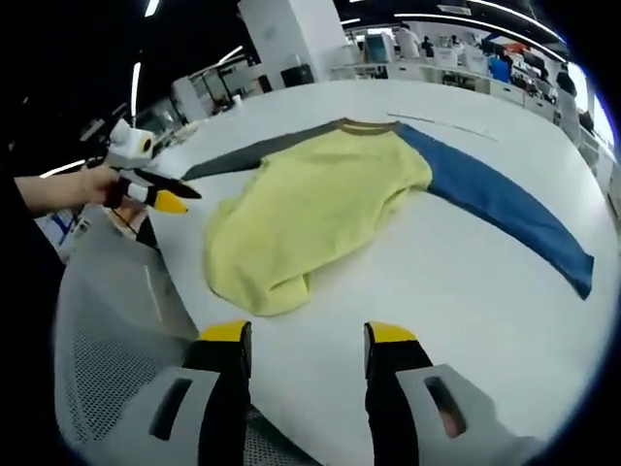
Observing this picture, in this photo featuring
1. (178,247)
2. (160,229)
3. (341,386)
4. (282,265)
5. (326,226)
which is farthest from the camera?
(160,229)

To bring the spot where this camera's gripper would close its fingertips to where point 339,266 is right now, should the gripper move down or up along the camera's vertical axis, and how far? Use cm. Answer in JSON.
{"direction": "up", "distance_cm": 2.4}

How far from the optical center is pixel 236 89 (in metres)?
4.548

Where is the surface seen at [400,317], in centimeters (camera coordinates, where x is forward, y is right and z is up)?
(14.5, 7.6, -6.8)

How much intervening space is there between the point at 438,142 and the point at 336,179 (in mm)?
214

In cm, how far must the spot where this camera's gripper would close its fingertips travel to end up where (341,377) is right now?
5.6

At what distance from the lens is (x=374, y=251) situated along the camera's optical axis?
19.4 cm

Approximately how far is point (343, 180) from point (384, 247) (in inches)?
4.89

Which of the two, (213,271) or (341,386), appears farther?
(213,271)

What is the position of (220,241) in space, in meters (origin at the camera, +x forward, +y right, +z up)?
(0.238, -0.106, -0.009)

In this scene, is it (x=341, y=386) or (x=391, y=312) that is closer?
(x=341, y=386)

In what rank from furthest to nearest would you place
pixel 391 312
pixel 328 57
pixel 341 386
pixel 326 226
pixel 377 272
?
pixel 328 57 > pixel 326 226 > pixel 377 272 > pixel 391 312 > pixel 341 386

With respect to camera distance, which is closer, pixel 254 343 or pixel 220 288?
pixel 254 343

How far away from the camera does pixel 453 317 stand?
0.127 metres

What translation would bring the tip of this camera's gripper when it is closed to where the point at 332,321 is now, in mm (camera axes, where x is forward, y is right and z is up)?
(34, 10, -19)

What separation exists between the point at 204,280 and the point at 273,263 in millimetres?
101

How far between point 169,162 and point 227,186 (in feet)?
2.376

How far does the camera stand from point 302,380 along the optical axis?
0.134 meters

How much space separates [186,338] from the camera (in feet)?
0.621

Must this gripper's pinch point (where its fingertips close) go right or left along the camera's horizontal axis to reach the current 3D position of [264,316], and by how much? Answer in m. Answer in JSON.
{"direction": "left", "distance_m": 0.051}

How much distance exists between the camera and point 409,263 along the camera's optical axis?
174 millimetres

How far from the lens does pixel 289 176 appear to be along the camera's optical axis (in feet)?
1.034

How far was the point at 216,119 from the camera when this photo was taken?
3.792ft

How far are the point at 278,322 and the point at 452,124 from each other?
502mm

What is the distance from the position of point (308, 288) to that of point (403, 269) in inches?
3.56

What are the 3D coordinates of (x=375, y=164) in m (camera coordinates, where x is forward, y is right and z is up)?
(0.282, 0.102, 0.103)

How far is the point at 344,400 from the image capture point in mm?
114
